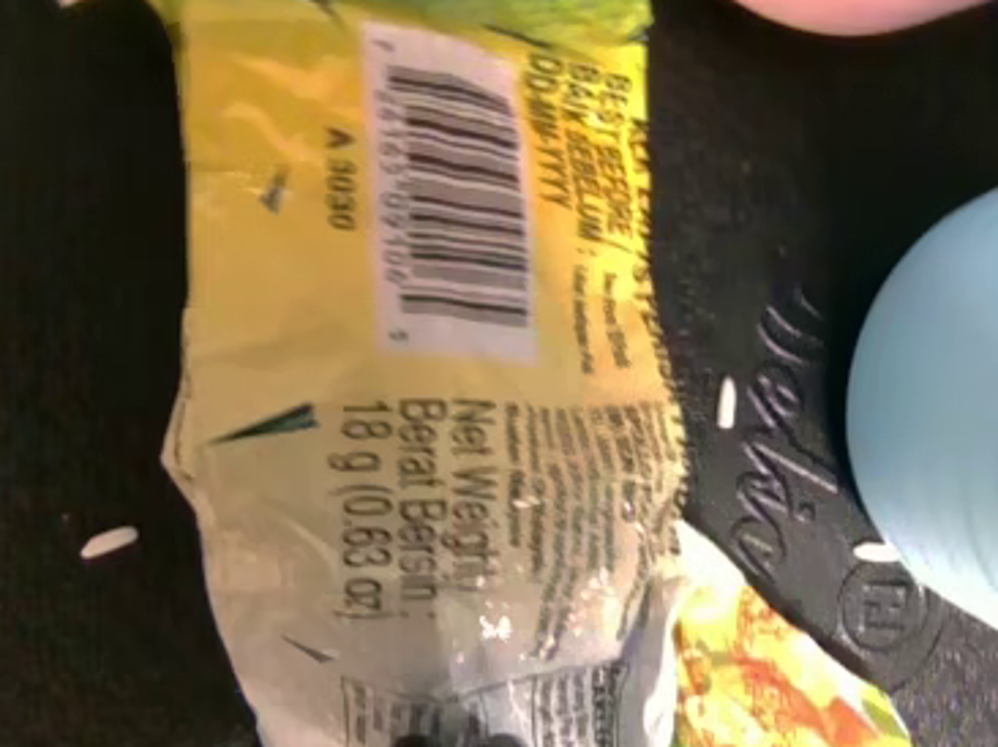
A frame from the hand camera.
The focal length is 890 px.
- distance from camera to the barcode?
- around 3.4 in
- Tell me the width of the barcode in the real world.
- around 0.6 in
